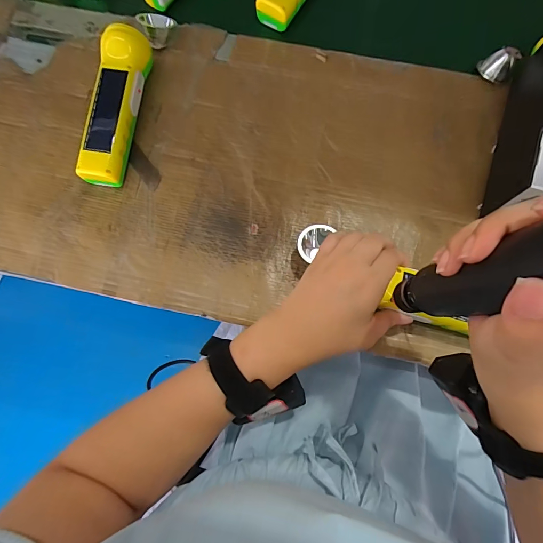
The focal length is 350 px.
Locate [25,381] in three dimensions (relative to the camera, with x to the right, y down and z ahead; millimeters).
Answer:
(-1016, 453, 1450)

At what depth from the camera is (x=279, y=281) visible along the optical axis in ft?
1.17

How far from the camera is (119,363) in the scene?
164.0 cm

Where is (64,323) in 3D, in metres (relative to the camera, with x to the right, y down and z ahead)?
(-0.822, 0.206, 1.390)

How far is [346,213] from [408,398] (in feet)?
0.73

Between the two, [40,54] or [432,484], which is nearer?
[432,484]

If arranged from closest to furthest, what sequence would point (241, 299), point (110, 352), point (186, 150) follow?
point (241, 299)
point (186, 150)
point (110, 352)

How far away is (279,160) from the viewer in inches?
15.26

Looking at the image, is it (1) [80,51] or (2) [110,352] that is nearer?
(1) [80,51]

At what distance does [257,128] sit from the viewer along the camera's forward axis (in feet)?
1.31

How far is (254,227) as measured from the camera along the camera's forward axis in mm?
370

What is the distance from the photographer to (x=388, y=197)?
0.38 meters

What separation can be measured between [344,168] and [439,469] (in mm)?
336

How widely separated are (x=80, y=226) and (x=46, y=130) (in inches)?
5.02

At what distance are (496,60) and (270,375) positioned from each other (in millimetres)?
430

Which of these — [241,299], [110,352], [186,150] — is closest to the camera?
[241,299]

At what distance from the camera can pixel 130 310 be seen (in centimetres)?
156.7

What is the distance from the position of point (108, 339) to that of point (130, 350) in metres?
0.12

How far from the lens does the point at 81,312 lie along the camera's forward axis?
4.630 feet

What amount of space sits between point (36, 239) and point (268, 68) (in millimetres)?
321

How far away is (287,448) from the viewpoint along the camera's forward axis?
0.35m

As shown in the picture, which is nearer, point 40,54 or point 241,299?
point 241,299

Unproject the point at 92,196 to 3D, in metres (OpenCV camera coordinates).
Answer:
(-0.194, -0.082, 0.380)
